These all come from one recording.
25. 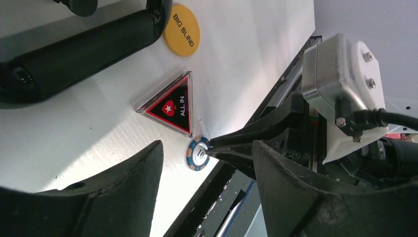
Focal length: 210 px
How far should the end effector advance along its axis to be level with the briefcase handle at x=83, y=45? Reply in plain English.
Around 3.2 cm to go.
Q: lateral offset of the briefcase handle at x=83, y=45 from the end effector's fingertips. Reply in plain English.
I'd say 7.3 cm left.
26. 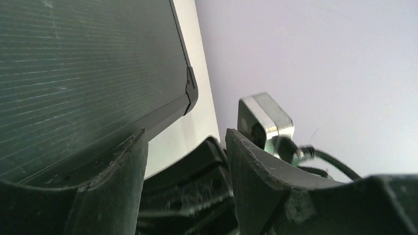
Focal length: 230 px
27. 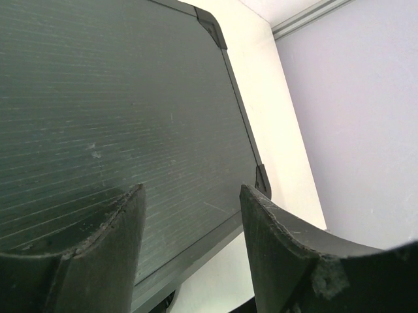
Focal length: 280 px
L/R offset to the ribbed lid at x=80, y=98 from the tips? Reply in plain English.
Just about 6.2 cm left.
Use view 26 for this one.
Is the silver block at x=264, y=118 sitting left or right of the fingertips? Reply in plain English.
right
